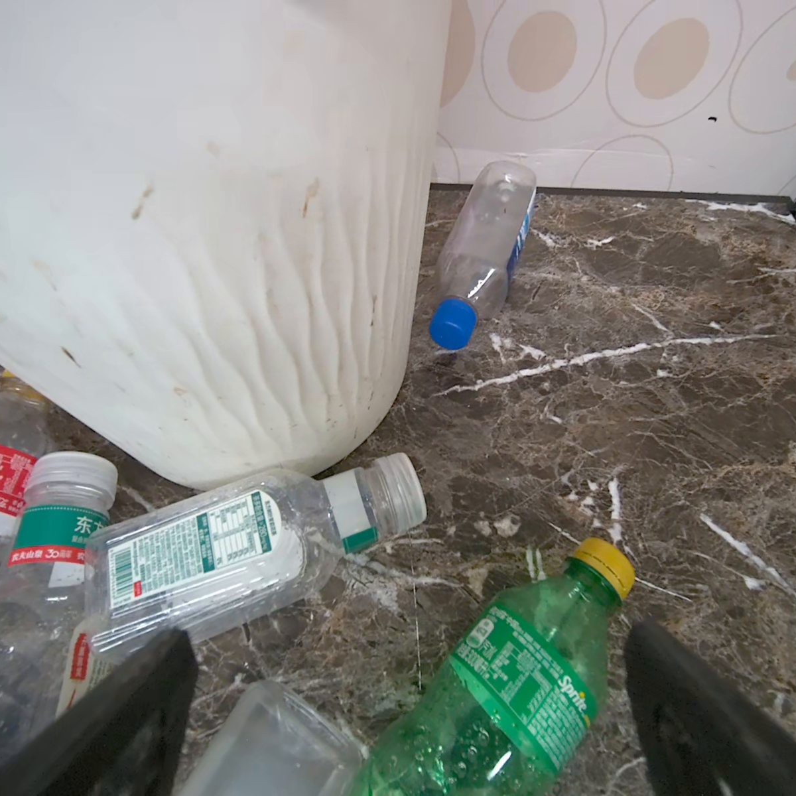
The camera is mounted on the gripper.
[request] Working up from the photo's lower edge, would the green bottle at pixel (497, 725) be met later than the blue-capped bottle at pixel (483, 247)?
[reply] no
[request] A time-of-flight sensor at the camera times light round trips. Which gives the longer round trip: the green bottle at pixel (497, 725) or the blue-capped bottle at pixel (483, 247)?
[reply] the blue-capped bottle
